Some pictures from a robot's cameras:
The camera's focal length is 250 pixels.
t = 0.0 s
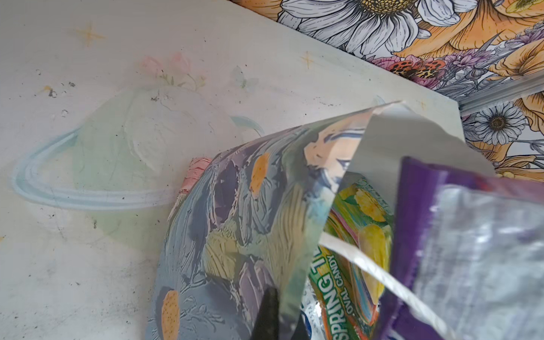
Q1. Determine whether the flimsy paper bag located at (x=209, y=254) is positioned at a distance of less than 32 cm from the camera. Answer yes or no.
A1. yes

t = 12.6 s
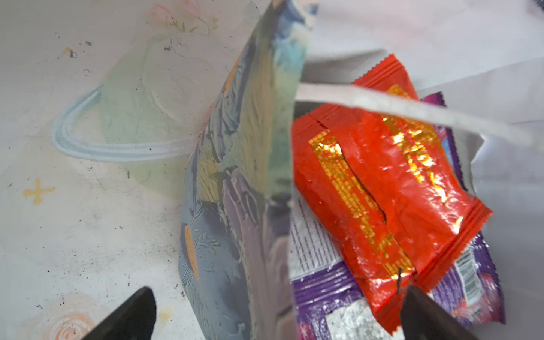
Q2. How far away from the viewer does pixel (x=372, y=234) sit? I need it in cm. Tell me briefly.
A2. Its depth is about 12.0 cm.

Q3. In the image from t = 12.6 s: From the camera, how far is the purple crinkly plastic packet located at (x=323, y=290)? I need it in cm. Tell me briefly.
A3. It's roughly 12.5 cm from the lens.

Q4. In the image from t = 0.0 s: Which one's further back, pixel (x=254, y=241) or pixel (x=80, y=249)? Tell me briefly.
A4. It's pixel (x=80, y=249).

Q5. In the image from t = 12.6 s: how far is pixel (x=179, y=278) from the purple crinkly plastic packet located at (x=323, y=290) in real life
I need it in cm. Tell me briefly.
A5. approx 21.4 cm

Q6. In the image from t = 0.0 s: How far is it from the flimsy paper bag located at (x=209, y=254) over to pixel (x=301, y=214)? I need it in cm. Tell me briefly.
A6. About 8.7 cm, straight-line.

